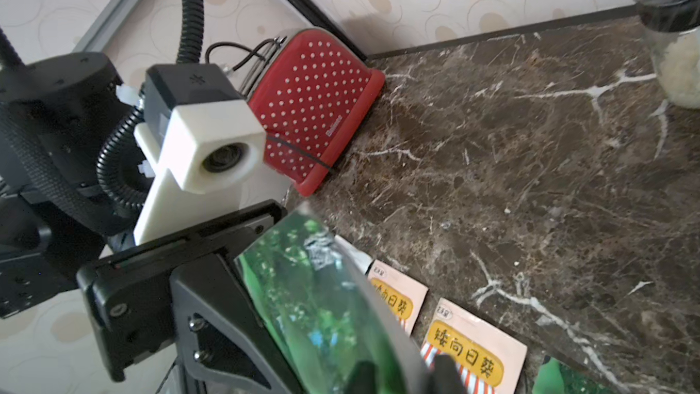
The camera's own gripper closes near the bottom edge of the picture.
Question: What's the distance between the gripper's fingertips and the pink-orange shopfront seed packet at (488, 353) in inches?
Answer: about 9.7 inches

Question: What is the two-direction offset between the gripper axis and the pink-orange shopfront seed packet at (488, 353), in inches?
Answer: 2.9 inches right, then 7.1 inches down

